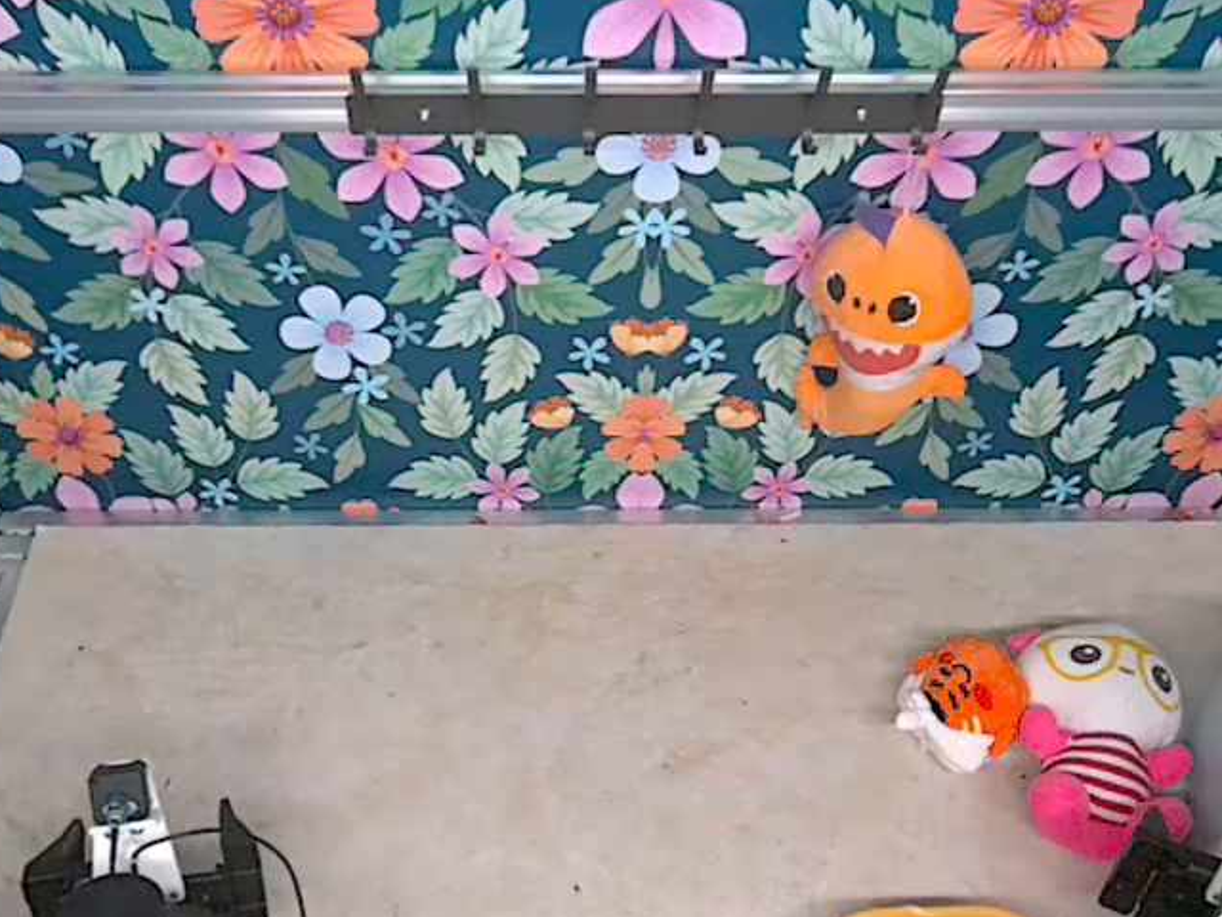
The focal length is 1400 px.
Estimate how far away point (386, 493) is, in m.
1.249
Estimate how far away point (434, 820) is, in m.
1.041
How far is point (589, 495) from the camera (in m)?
1.255
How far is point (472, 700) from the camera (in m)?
1.108
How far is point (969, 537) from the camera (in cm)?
122.2
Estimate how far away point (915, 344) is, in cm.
100.1
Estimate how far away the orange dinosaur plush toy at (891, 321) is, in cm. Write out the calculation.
Real size ≈ 11.4 cm
Edges: (810, 321), (972, 321)
Size in the image = 972 - 810 = 162 px
Depth = focal length · real size / size in the image = 1400 · 11.4 / 162 = 98.5 cm
